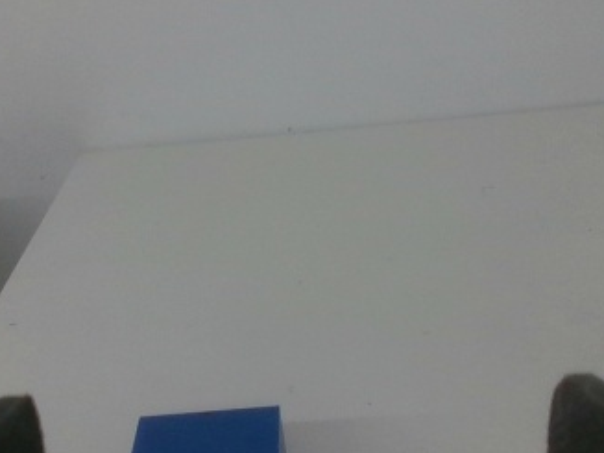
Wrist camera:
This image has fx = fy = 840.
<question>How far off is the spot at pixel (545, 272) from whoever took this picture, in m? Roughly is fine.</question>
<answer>0.44 metres</answer>
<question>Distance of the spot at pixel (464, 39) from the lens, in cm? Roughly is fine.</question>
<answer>59 centimetres</answer>
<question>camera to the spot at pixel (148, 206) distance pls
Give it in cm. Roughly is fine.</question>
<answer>57 centimetres</answer>
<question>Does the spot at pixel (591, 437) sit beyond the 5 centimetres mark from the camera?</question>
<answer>Yes</answer>
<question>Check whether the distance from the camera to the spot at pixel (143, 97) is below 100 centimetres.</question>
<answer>Yes</answer>
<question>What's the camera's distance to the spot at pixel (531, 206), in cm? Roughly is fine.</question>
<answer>50 centimetres</answer>
